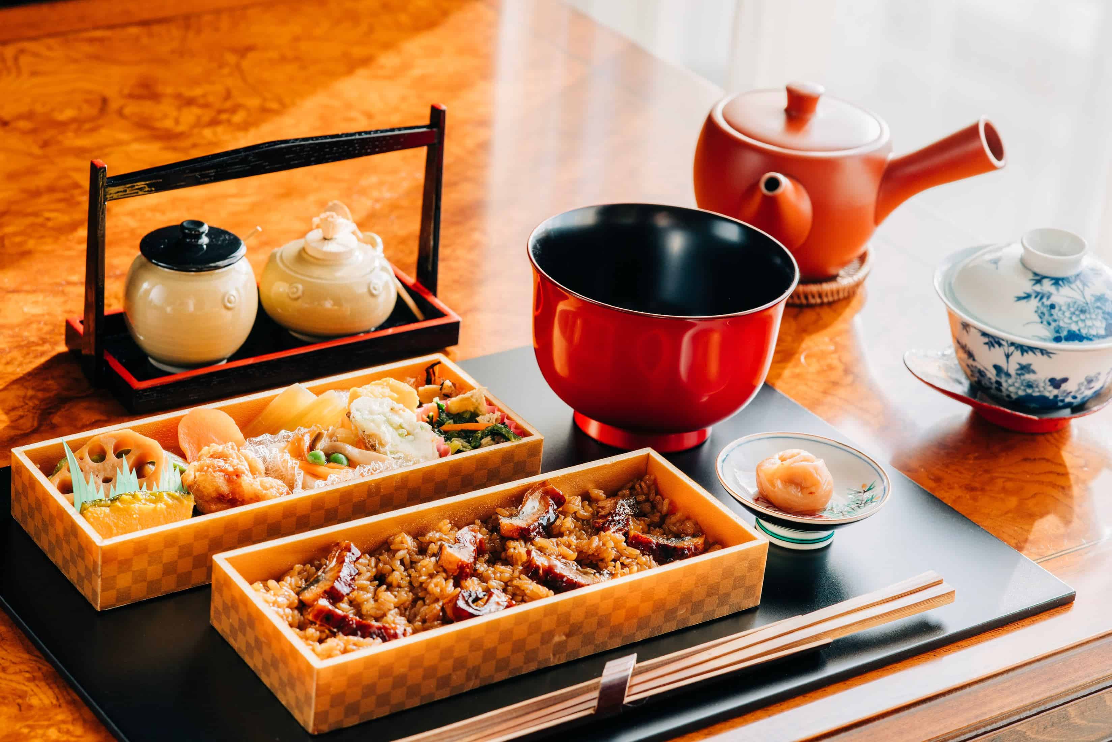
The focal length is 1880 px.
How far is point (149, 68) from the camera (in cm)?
122.8
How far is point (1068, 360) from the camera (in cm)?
84.3
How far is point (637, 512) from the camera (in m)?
0.754
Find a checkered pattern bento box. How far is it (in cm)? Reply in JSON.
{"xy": [496, 631], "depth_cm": 67.2}
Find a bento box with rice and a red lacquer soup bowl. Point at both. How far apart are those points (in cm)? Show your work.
Bento box with rice: pixel (483, 588), depth ≈ 69.8 cm
Red lacquer soup bowl: pixel (655, 317), depth ≈ 77.5 cm
Gap across the image ≈ 12.3 cm
Depth gap = 77.5 - 69.8 = 7.7 cm
Distance = sqrt(gap across the image^2 + depth gap^2) = sqrt(12.3^2 + 7.7^2) = 14.5 cm
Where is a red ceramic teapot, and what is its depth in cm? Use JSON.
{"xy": [822, 169], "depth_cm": 93.2}
